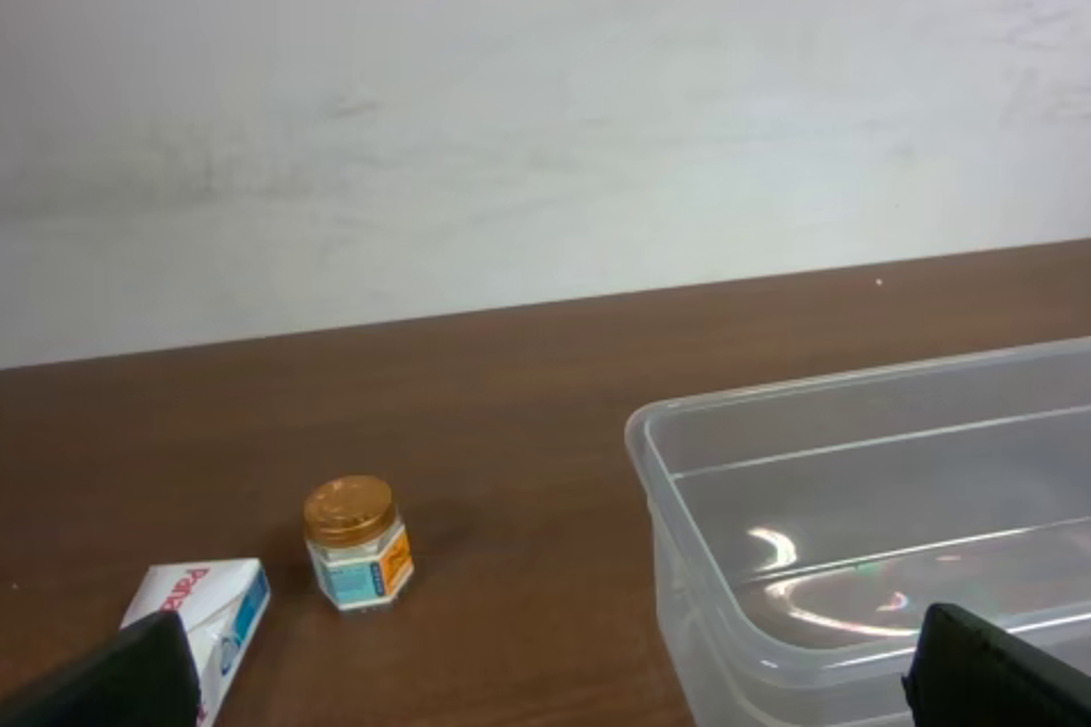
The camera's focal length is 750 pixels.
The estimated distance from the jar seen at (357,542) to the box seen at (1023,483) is 0.298 metres.
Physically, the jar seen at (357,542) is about 0.059 metres in length.
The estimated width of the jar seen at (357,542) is 0.040 metres.
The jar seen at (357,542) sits 0.318 metres from the camera.
